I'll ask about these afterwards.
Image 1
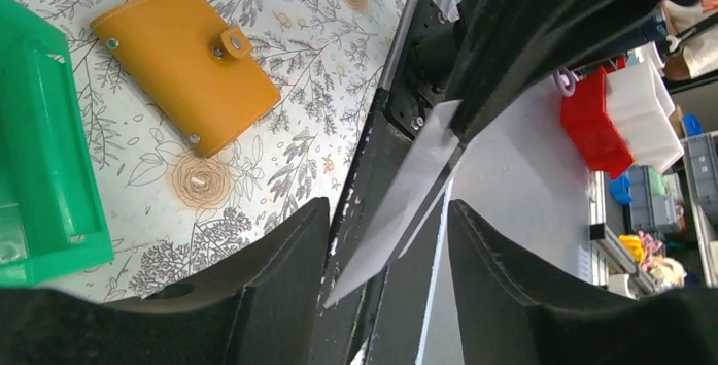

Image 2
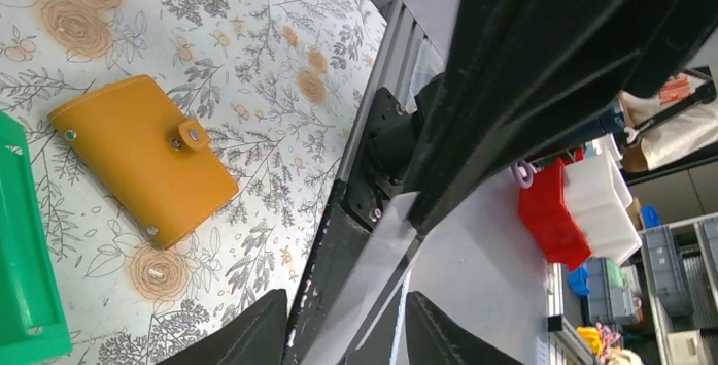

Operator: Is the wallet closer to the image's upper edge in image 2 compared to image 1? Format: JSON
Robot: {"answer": "no"}
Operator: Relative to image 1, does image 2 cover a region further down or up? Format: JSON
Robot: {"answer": "up"}
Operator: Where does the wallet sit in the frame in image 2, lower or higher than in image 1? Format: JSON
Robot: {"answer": "lower"}
